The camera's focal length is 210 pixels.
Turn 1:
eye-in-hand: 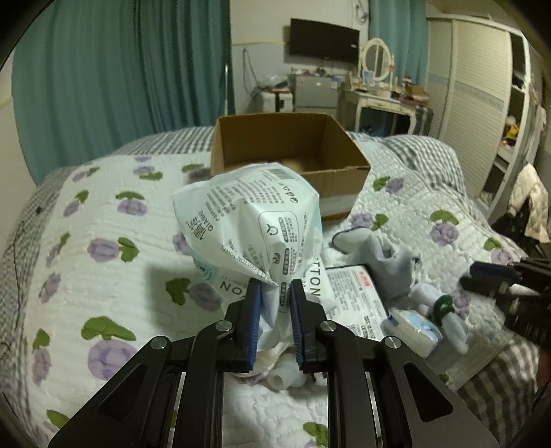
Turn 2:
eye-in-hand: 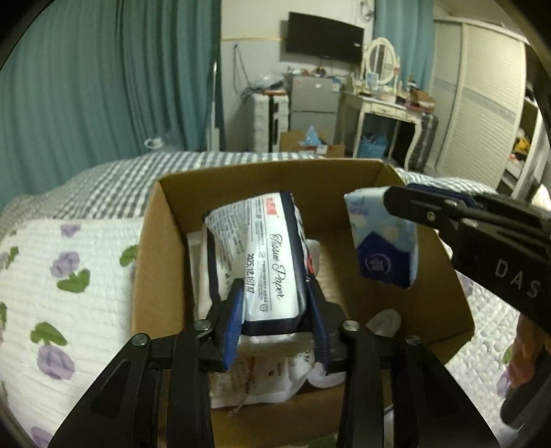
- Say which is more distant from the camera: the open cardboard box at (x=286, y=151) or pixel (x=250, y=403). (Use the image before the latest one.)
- It would be the open cardboard box at (x=286, y=151).
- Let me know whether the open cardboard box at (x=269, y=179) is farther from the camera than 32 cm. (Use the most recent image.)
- no
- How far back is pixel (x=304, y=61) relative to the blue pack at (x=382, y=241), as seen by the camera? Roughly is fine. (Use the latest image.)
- Roughly 122 cm farther from the camera.
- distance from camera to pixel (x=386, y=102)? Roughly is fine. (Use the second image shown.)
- Maybe 133 cm.
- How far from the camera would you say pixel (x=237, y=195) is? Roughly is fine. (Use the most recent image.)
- About 18 cm from the camera.
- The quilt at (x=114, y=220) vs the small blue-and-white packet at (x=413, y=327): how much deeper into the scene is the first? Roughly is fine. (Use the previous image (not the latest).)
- Around 10 cm deeper.
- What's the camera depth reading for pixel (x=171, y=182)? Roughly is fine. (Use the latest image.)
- Around 15 cm.
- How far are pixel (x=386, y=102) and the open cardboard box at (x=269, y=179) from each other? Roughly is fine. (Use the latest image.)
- It's about 181 cm.
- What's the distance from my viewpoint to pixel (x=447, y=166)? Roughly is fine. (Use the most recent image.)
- It's about 152 cm away.
